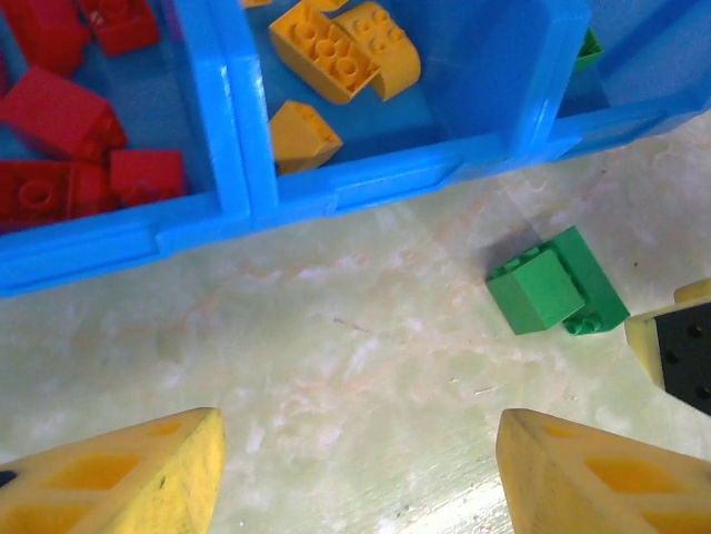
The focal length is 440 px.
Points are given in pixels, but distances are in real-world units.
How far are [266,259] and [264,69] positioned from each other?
122 mm

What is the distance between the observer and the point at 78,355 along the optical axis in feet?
0.703

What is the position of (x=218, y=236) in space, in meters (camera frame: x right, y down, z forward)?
(-0.066, -0.015, 0.210)

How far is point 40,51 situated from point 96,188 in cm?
7.9

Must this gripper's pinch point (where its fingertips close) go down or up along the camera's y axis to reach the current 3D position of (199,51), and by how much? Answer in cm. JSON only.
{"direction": "up", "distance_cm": 10.2}

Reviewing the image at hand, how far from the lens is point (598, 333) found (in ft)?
0.941

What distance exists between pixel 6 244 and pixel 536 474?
196 mm

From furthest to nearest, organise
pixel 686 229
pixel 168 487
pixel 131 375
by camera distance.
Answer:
pixel 686 229 → pixel 131 375 → pixel 168 487

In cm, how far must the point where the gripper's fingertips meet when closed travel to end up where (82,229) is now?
14.5

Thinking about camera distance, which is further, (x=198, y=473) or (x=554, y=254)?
(x=554, y=254)

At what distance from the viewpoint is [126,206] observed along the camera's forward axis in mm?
215

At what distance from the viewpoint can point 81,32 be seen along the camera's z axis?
0.225 meters

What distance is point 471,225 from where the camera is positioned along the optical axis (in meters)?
0.285

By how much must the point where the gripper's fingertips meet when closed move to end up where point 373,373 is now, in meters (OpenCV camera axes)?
(0.009, 0.030, 0.152)

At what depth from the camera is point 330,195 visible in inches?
8.15

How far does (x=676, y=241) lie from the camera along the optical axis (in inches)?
12.73

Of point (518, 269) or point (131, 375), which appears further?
point (518, 269)

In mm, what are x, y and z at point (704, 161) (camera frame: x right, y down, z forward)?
(284, -85, 351)

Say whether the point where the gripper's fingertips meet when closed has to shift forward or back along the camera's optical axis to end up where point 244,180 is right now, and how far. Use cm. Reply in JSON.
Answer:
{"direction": "forward", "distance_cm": 8.7}

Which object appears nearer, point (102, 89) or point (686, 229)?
point (102, 89)

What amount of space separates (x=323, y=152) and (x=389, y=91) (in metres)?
0.073

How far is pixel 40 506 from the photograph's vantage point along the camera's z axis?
0.057 meters

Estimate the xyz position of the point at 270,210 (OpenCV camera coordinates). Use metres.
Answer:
(-0.039, -0.025, 0.199)

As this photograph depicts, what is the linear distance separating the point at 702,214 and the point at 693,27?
13.9 centimetres

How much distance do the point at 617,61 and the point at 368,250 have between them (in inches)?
9.58

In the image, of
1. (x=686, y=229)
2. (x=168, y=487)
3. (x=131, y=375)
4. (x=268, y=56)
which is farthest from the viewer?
(x=686, y=229)

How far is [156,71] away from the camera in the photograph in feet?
0.836
